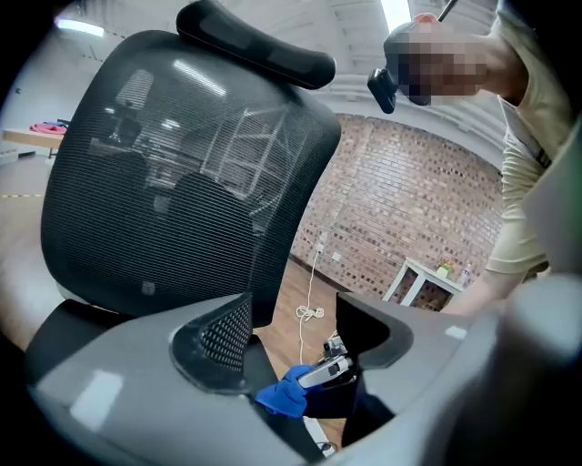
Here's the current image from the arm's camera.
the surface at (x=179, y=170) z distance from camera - 138 millimeters
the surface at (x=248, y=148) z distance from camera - 184 millimeters
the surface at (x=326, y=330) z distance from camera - 880 millimeters
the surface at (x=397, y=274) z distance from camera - 1274 millimeters
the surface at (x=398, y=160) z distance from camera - 1305 millimeters
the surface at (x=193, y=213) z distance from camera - 157 millimeters
